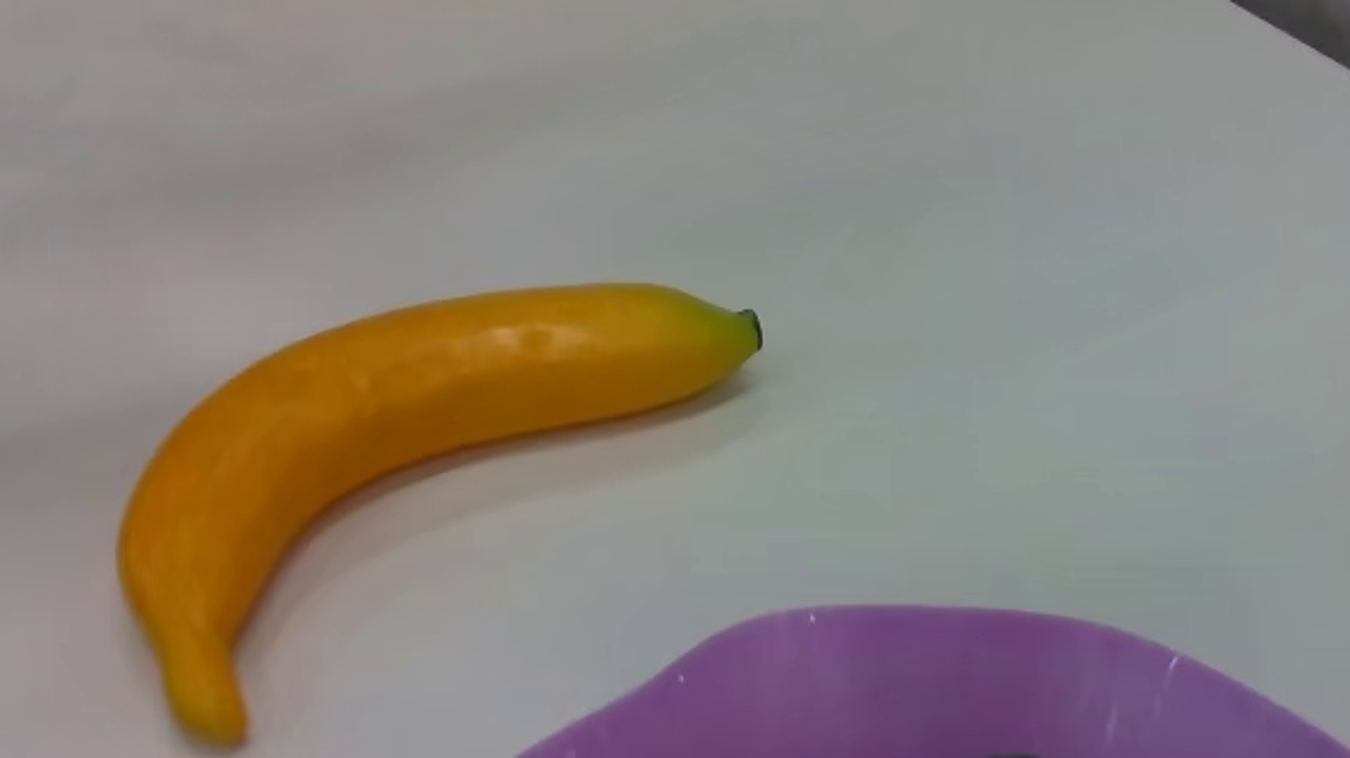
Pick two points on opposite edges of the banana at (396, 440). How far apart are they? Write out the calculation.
Actual size ≈ 15.3 cm
Endpoints: (145, 629), (601, 286)
Apparent size = √((601 - 145)² + (629 - 286)²) = 571 px
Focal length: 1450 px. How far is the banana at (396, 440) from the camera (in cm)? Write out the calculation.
Distance = focal length × actual size / apparent size = 1450 × 15.3 / 571 = 38.9 cm
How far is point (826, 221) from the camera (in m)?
0.52
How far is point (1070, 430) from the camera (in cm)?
44.7
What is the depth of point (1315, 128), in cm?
59.7
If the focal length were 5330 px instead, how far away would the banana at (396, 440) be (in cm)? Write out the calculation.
Distance = focal length × actual size / apparent size = 5330 × 15.3 / 571 = 142.8 cm
